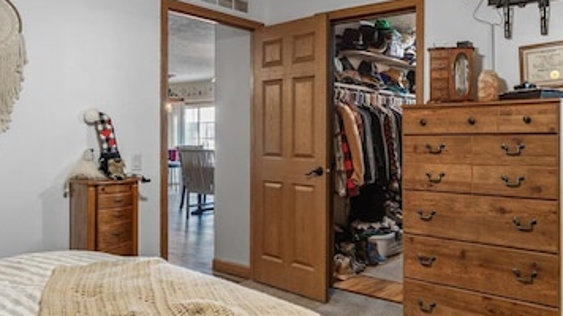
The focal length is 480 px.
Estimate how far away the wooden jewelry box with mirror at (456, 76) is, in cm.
284.0
